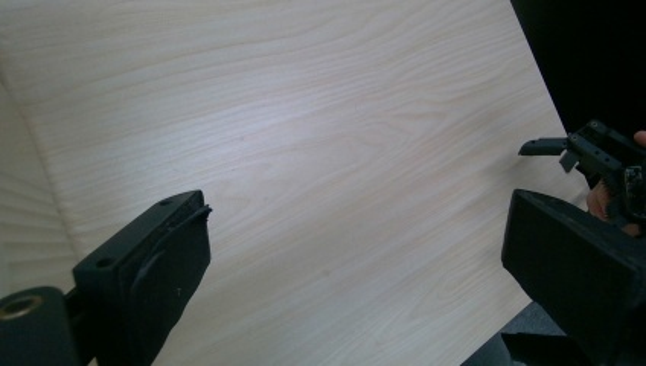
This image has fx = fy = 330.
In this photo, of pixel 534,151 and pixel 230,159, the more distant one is pixel 534,151.
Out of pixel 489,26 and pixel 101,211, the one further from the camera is pixel 489,26.
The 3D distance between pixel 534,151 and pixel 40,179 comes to 0.43 meters.
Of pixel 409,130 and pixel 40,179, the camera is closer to pixel 40,179.
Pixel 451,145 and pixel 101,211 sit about 0.33 meters from each other.
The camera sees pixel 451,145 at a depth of 0.36 meters.
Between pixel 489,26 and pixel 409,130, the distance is 0.20 meters.
